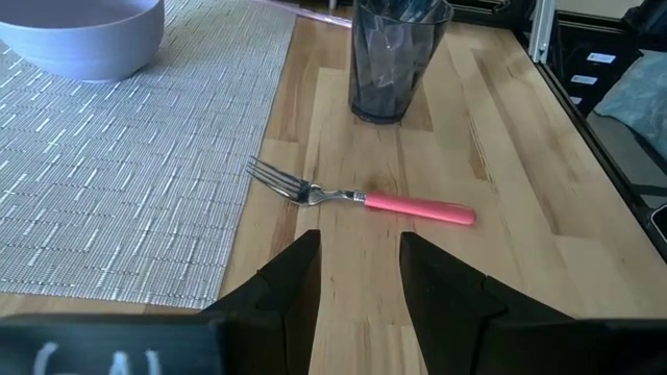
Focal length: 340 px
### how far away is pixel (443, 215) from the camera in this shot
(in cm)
~28.2 cm.

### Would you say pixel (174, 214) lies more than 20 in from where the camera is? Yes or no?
No.

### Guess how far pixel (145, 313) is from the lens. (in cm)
~21.1 cm.

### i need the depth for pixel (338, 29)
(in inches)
~19.7 in.

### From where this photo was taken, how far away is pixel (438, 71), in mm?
~456 mm.

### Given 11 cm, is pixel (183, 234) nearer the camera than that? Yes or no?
No.

